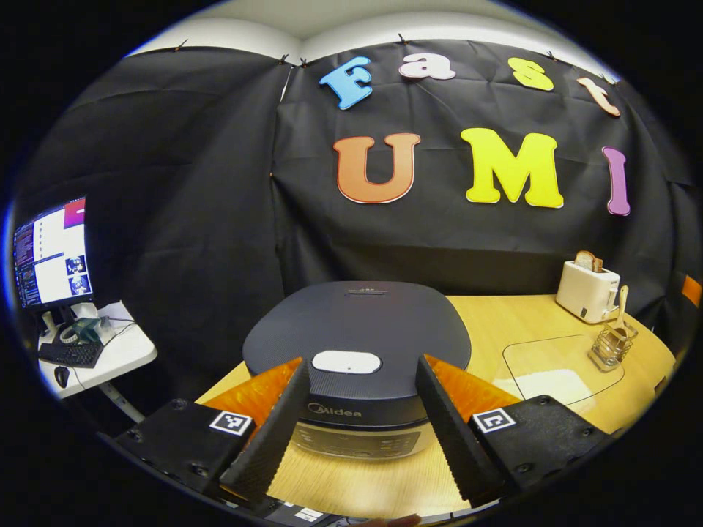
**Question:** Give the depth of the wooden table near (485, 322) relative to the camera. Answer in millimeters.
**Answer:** Approximately 499mm

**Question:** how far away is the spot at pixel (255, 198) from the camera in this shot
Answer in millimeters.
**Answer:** Approximately 814mm

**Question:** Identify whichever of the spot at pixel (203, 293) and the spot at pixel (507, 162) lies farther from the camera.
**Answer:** The spot at pixel (203, 293)

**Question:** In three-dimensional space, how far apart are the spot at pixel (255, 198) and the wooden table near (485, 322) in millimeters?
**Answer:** Approximately 899mm

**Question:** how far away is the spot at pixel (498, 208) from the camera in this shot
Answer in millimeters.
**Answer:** Approximately 605mm

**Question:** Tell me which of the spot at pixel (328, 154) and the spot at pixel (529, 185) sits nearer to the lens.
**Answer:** The spot at pixel (529, 185)

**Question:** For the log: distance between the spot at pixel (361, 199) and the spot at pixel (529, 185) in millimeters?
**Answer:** Approximately 572mm

